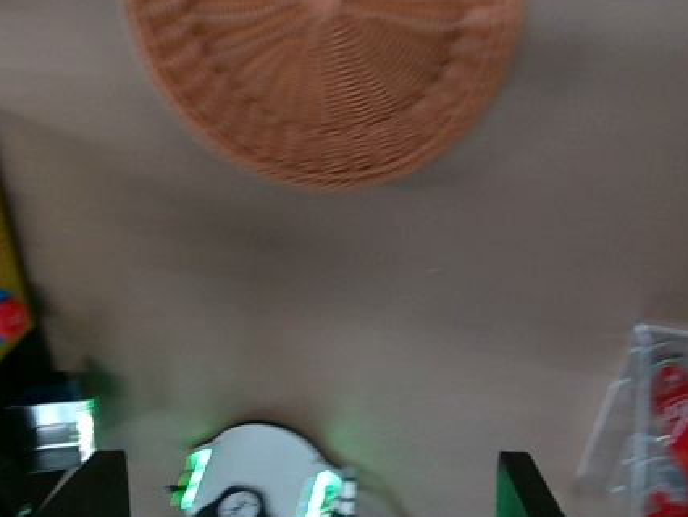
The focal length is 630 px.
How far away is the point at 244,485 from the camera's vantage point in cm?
68.3

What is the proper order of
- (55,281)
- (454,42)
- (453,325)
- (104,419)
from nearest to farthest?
1. (454,42)
2. (453,325)
3. (55,281)
4. (104,419)

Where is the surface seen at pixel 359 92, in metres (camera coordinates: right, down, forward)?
(0.013, -0.137, 0.520)

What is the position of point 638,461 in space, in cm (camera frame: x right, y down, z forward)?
(27.5, 18.9, 57.1)

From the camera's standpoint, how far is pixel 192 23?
0.515 metres

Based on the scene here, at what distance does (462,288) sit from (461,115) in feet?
0.652

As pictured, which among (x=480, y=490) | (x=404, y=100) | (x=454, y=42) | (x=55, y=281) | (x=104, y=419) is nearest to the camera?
(x=454, y=42)

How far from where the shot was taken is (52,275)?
70.3cm

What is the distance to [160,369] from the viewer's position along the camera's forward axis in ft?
2.451

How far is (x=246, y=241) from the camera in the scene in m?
0.634

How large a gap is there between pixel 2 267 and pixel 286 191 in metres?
0.313

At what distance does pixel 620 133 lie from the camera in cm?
51.1

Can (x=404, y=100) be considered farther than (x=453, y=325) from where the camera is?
No

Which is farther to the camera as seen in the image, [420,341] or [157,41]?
[420,341]

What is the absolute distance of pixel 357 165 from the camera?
1.708 feet

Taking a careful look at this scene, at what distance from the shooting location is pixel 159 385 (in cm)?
76.0

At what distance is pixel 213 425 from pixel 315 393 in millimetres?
150

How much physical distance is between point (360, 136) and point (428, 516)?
51.7 cm

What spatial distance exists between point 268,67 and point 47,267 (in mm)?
358

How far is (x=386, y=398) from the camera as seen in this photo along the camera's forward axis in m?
0.706

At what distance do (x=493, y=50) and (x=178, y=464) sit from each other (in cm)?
65.5

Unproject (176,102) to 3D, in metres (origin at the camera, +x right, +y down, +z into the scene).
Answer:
(-0.135, -0.126, 0.510)

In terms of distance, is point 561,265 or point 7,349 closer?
point 561,265
